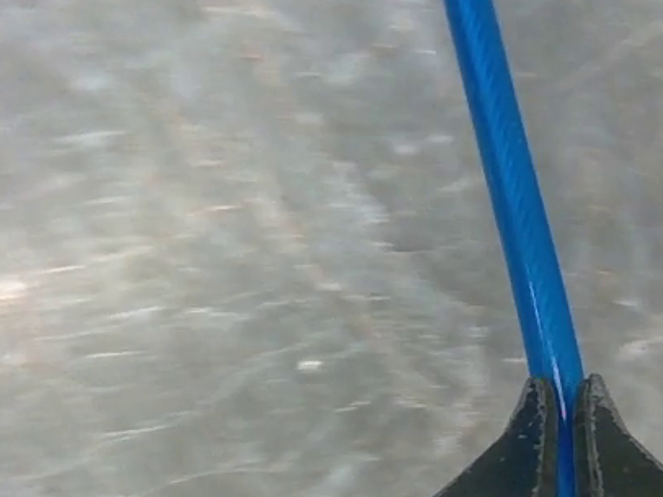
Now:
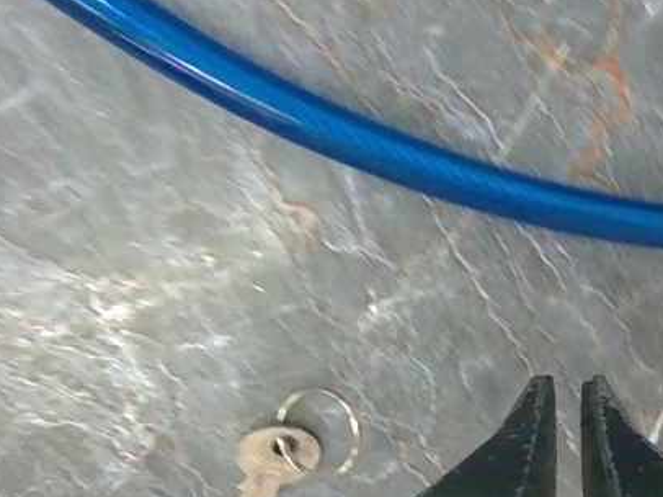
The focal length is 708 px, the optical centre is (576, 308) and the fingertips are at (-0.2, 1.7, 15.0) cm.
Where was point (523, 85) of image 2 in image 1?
out of view
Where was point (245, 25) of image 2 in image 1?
[603, 151]
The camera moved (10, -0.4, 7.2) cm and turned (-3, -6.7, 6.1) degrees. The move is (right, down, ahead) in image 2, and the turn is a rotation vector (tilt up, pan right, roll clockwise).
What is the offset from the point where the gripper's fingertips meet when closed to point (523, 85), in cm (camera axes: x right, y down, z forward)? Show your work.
Same point in image 1: out of view, so can't triangulate
Estimated depth ≈ 17.0 cm
Right of the camera = (x - centre x) × depth / focal length = (523 - 576) × 17.0 / 708 = -1.3 cm
Down from the camera = (y - centre y) × depth / focal length = (85 - 308) × 17.0 / 708 = -5.4 cm
Offset = (right, down, depth) - fingertips = (-1.3, -5.4, 17.0) - (-0.2, 1.7, 15.0) = (-1.1, -7.1, 2.0) cm
Between the fingers? no
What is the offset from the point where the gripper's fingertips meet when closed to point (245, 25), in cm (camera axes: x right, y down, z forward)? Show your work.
Same point in image 1: (603, 151)
Lens distortion: small
Corrected for the turn = (603, 151) rotated by (3, 6.7, -6.1) degrees = (668, 103)
Disparity in x = 668 - 245 = 423 px
Pixels from centre = 668 - 576 = 92 px
Depth = (focal length × move right - pixels from centre × move ahead) / disparity = (708 × 10 - 92 × 7.2) / 423 = (7080 - 662.4) / 423 = 6417.6 / 423 = 15.2 cm
Right of the camera = (x - centre x) × depth / focal length = (245 - 576) × 15.2 / 708 = -7.1 cm
Down from the camera = (y - centre y) × depth / focal length = (25 - 308) × 15.2 / 708 = -6.1 cm
Offset = (right, down, depth) - fingertips = (-7.1, -6.1, 15.2) - (-0.2, 1.7, 15.0) = (-6.9, -7.8, 0.2) cm
Between the fingers? no
